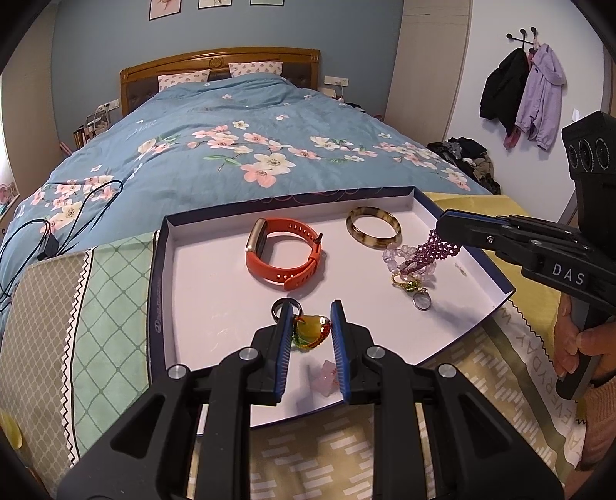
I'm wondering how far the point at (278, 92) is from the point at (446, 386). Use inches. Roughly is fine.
~69 in
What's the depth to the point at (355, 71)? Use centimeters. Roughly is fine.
~189 cm
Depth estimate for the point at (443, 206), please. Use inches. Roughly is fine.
~12 in
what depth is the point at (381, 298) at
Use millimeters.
~191 mm
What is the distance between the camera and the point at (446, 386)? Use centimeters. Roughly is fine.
~6 cm
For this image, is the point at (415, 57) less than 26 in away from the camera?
No
